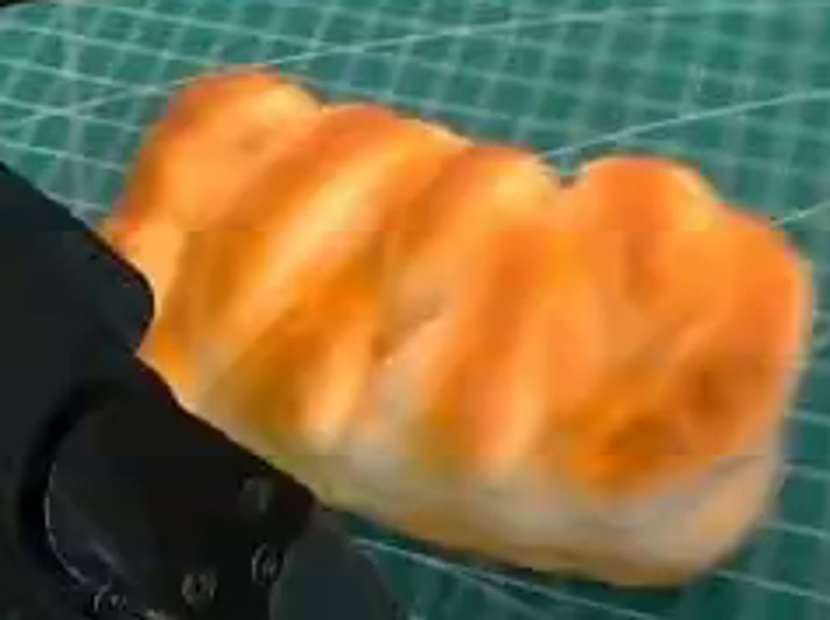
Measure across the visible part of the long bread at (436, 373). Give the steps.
Actual span ≈ 5.9 cm
Endpoints: (401, 535), (486, 145)
Apparent span = √((486 − 401)² + (535 − 145)²) = 399 px
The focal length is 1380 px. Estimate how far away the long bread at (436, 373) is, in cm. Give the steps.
Depth = focal length × actual span ÷ apparent span = 1380 × 5.9 ÷ 399 = 20.4 cm
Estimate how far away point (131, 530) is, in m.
0.092
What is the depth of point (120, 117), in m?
0.272
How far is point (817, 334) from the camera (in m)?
0.229
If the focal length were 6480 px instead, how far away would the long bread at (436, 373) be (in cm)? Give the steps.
Depth = focal length × actual span ÷ apparent span = 6480 × 5.9 ÷ 399 = 95.8 cm
